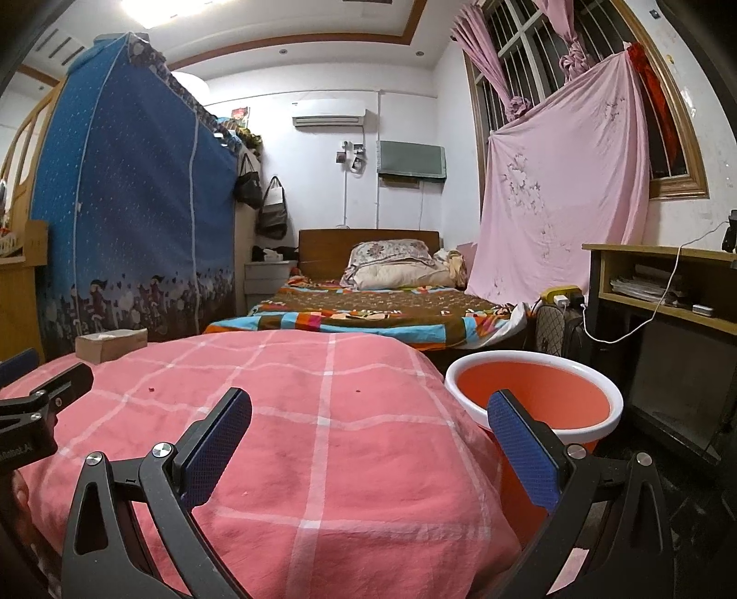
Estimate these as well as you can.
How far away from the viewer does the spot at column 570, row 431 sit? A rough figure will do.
0.22 m.
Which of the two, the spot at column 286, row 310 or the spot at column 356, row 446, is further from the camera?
The spot at column 286, row 310.
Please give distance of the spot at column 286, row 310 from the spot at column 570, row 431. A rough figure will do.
1.11 m.
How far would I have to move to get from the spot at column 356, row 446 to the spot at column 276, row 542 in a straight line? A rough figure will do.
0.10 m.
